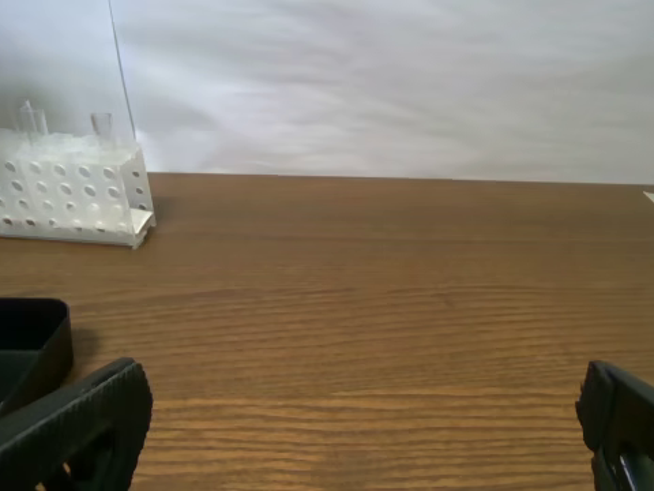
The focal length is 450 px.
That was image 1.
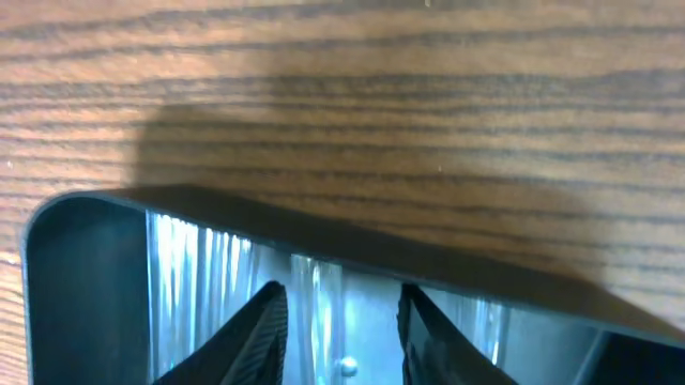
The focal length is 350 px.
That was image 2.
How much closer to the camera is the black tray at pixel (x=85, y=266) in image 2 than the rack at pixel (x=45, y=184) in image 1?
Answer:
297 millimetres
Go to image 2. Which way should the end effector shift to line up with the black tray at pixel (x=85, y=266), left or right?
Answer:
left
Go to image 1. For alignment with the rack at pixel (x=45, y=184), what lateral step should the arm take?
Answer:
left by 316 millimetres
